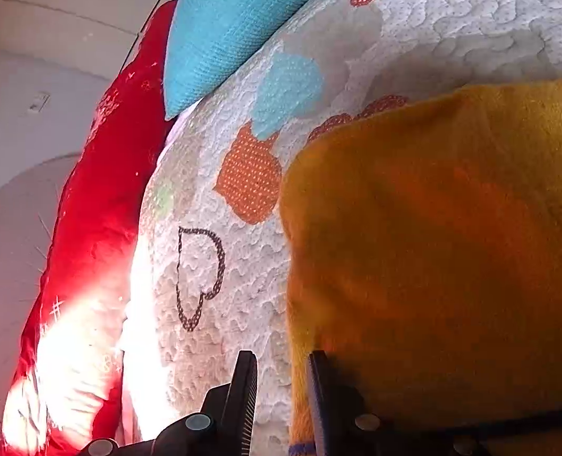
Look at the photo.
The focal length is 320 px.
Question: Estimate how far from the lens the surface at <30, 376> is. Tell me briefly.
Answer: It's 65.9 centimeters away.

Question: Estimate how far from the lens the surface at <382, 308> is. Tell me briefly.
Answer: It's 11.4 centimeters away.

Question: Estimate how far from the lens the surface at <290, 123> is. Tell me briefly.
Answer: It's 24.9 centimeters away.

Question: Estimate how far from the lens the surface at <506, 53> is. Tell me briefly.
Answer: It's 11.6 centimeters away.

Question: Estimate how far from the lens the surface at <277, 57> is. Tell me briefly.
Answer: It's 29.0 centimeters away.

Question: Estimate how far from the lens the surface at <178, 242> is. Tell me briefly.
Answer: It's 37.7 centimeters away.

Question: What's the camera's distance to the surface at <356, 261>? Tell me briefly.
Answer: 12.6 centimeters.

Question: Tell me how far it is between the surface at <506, 53> and the surface at <30, 376>. Tell me briefly.
Answer: They're about 112.7 centimeters apart.

